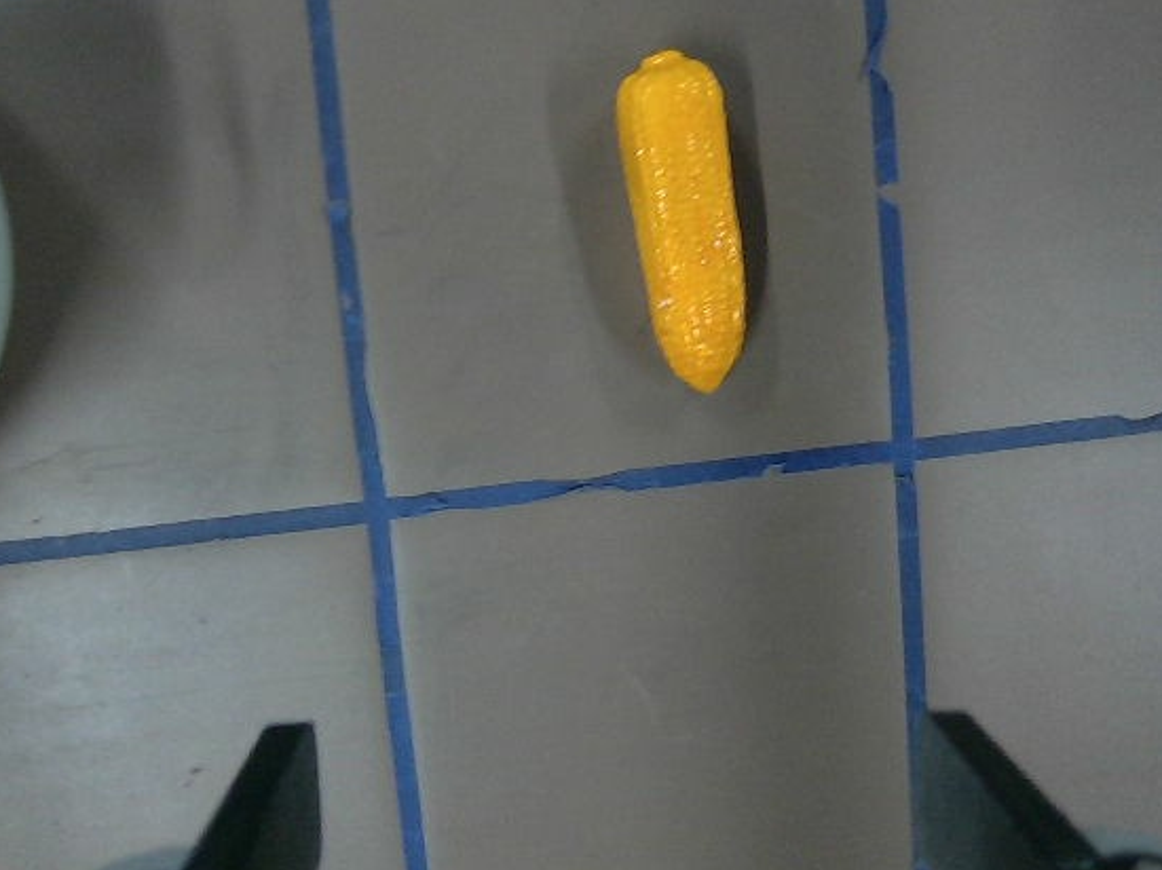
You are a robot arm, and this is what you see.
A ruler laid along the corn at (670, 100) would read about 0.138 m.
